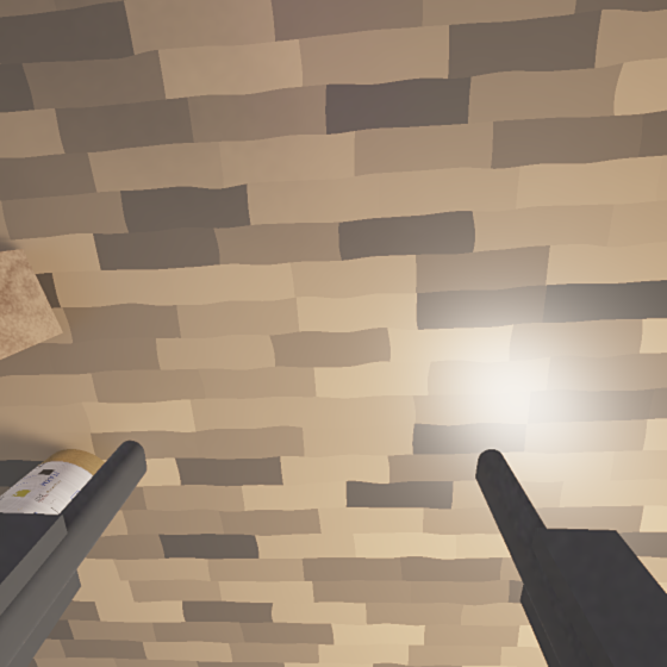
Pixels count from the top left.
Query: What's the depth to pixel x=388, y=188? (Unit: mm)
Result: 228 mm
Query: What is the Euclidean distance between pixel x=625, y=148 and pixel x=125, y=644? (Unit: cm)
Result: 51.5 cm
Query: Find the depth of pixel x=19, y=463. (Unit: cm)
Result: 29.9 cm
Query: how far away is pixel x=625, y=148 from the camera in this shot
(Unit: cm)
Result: 21.6 cm
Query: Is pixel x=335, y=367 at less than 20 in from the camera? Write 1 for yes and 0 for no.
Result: 1
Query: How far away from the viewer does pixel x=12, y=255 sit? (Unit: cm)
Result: 24.2 cm
